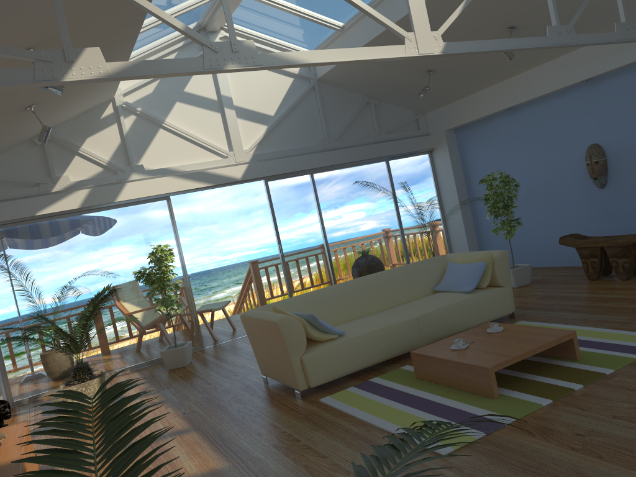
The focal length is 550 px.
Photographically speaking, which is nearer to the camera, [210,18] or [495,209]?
[495,209]

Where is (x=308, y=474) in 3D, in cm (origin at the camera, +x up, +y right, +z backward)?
(-125, -5, -290)

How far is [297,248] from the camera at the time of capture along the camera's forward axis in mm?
7598

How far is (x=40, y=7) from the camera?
131 inches

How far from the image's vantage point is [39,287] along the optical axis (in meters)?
6.21

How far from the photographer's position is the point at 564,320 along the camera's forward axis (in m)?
4.73

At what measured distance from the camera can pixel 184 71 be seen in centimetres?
300

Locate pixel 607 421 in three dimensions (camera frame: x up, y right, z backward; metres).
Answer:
(-0.92, 1.46, -2.78)

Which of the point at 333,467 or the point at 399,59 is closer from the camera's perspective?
the point at 333,467

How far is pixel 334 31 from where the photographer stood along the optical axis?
7.12 meters

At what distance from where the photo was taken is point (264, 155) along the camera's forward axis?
24.4 ft

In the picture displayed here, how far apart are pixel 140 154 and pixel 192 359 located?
2.57 metres

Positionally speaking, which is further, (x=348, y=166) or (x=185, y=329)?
(x=348, y=166)

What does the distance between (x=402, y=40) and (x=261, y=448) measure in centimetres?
497

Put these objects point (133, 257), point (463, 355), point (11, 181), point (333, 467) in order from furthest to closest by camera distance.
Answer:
point (133, 257) > point (11, 181) > point (463, 355) > point (333, 467)

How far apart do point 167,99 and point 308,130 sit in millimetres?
1989

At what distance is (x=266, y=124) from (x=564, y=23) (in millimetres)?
3798

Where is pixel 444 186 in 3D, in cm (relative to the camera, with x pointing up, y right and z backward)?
(82, 199, -868)

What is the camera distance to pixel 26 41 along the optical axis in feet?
12.1

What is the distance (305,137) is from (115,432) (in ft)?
22.9

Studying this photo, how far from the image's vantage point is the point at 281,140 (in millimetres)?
7626

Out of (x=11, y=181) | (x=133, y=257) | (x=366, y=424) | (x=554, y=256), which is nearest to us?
(x=366, y=424)

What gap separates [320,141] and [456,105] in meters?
2.09
